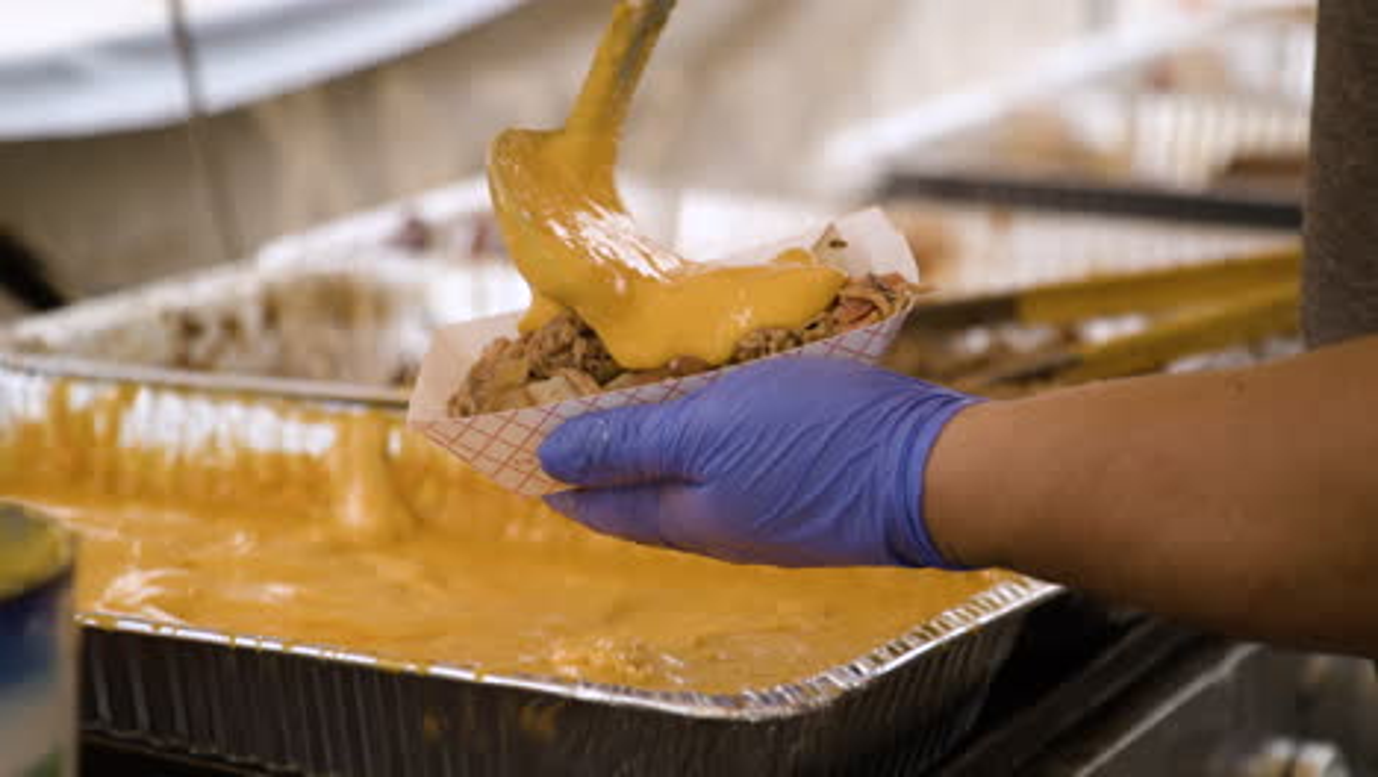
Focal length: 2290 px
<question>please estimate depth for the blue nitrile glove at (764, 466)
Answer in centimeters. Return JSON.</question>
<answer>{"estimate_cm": 83.2}</answer>
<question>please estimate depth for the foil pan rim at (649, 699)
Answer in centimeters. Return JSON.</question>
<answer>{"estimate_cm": 81.0}</answer>
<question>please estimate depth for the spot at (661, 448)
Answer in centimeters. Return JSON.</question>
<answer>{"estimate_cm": 84.9}</answer>
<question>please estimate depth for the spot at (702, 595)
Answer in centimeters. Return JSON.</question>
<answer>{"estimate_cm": 102.4}</answer>
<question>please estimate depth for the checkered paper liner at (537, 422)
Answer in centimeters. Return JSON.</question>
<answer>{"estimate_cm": 87.5}</answer>
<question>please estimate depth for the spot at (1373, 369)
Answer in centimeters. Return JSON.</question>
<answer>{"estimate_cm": 73.7}</answer>
